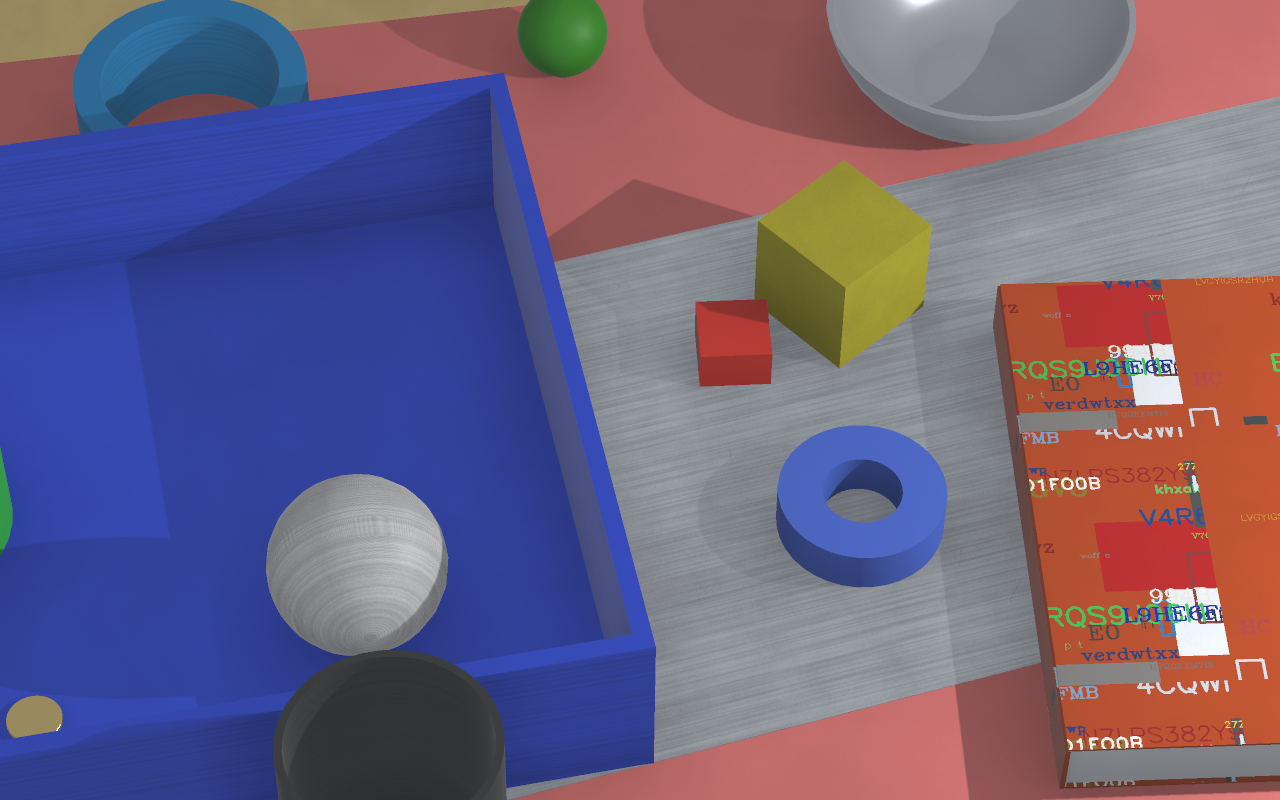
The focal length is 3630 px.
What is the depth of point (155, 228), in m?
1.526
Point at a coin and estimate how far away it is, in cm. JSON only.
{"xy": [34, 716], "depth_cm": 138.5}
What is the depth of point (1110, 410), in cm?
145.8
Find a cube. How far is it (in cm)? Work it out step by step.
Pixel: (842, 263)
Edge pixels: (789, 329), (892, 196)
Span in pixels = √((892 − 789)² + (329 − 196)²) = 168 px
Actual span ≈ 7.0 cm
Depth = focal length × actual span / span in pixels = 3630 × 7.0 / 168 = 151.2 cm
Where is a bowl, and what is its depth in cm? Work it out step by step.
Pixel: (983, 61)
Edge pixels: (849, 72), (1117, 72)
Span in pixels = 1117 − 849 = 268 px
Actual span ≈ 11.5 cm
Depth = focal length × actual span / span in pixels = 3630 × 11.5 / 268 = 155.8 cm
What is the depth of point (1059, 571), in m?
1.406
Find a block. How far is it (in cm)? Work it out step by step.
Pixel: (733, 342)
Edge pixels: (732, 300), (735, 384)
Span in pixels = √((735 − 732)² + (384 − 300)²) = 84 px
Actual span ≈ 3.5 cm
Depth = focal length × actual span / span in pixels = 3630 × 3.5 / 84 = 151.2 cm
